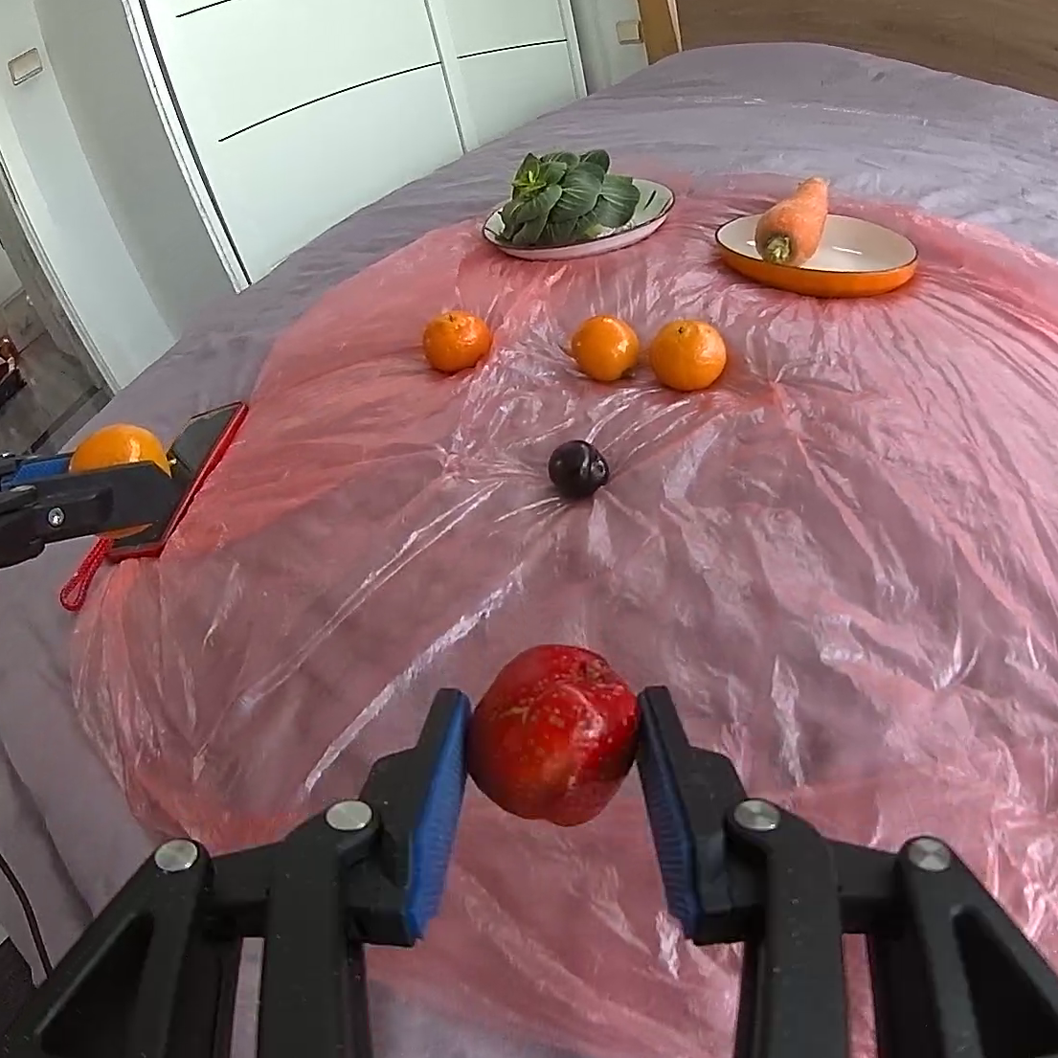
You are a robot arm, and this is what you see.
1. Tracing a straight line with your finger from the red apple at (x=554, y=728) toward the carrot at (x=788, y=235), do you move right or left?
right
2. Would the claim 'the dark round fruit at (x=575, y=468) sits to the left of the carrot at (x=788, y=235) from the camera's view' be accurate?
yes
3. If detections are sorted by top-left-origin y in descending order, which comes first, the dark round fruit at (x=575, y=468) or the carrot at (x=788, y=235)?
the dark round fruit
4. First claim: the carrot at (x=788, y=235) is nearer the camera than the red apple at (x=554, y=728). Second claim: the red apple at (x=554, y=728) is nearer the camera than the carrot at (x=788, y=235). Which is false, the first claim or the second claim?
the first claim
